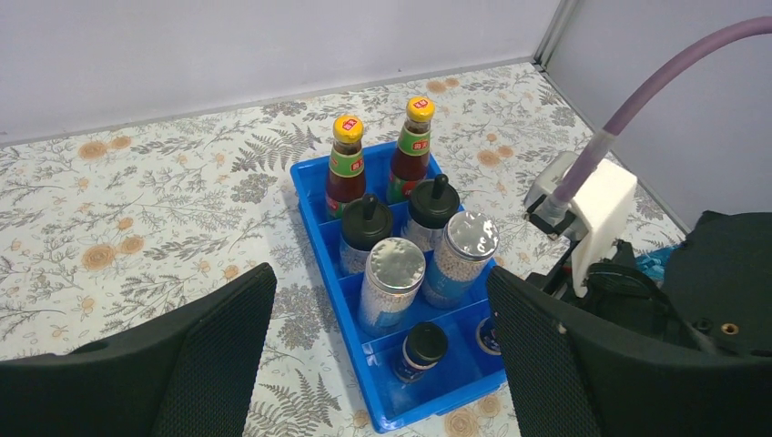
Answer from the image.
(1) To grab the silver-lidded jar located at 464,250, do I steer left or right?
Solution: Right!
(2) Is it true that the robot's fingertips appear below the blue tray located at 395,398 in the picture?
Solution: No.
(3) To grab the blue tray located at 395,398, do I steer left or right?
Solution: Right!
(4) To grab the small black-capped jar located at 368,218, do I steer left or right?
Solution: Left!
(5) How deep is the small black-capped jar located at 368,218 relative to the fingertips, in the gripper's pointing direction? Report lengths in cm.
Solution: About 21.0 centimeters.
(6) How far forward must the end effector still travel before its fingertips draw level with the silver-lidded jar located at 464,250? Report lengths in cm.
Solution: Roughly 15.3 centimeters.
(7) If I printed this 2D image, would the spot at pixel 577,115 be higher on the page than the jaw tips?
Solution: Yes.
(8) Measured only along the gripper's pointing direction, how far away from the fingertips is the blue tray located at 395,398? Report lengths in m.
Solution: Roughly 0.053 meters.
